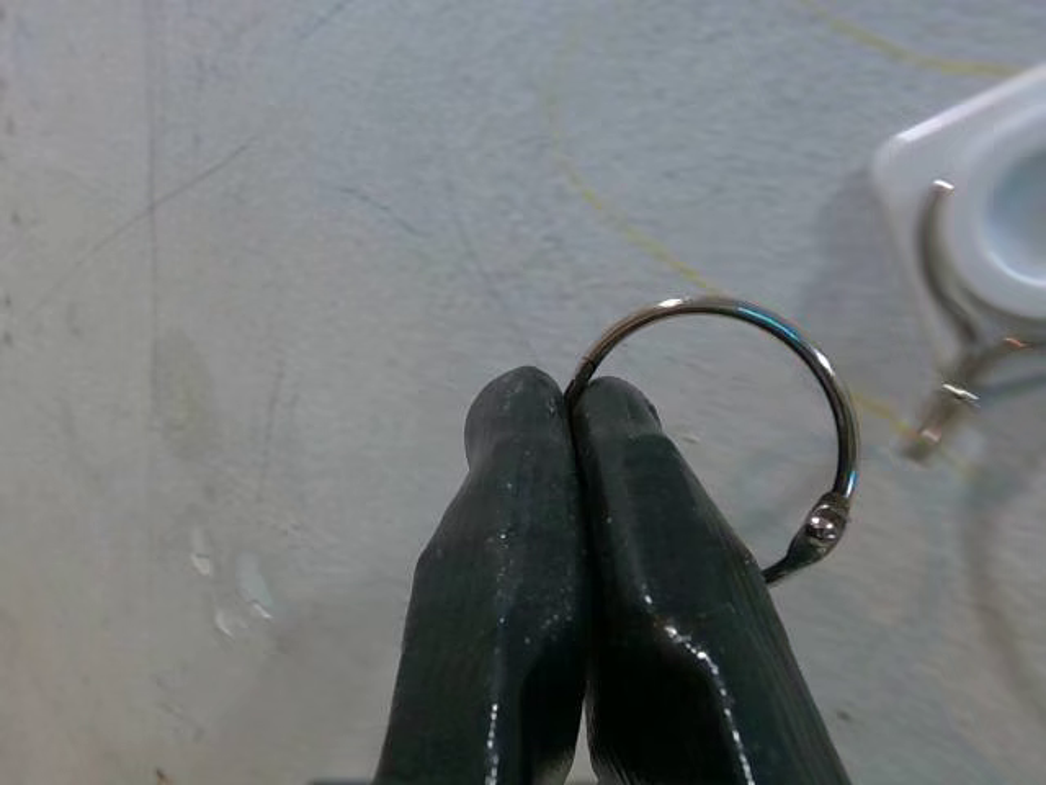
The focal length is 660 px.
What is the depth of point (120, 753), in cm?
38.5
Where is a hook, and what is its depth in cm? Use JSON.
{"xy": [965, 352], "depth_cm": 10.8}
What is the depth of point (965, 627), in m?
0.119
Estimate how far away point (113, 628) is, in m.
0.365
